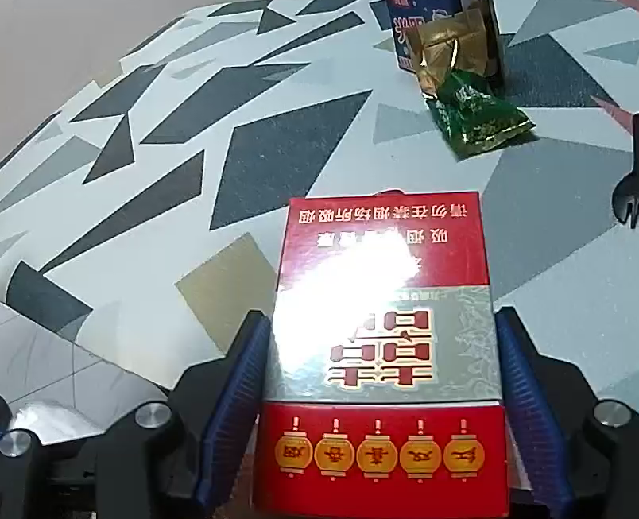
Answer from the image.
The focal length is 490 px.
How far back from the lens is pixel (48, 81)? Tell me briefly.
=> 110.9 centimeters or so.
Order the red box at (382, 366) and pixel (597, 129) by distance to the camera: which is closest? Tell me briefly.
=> It looks like the red box at (382, 366) is nearer.
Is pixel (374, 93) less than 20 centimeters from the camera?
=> No.
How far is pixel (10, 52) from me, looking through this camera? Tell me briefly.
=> About 101.9 centimeters.
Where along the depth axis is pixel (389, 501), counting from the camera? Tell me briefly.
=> The depth is 9.6 centimeters.
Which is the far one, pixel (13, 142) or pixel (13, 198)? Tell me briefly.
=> Pixel (13, 142), I'd say.
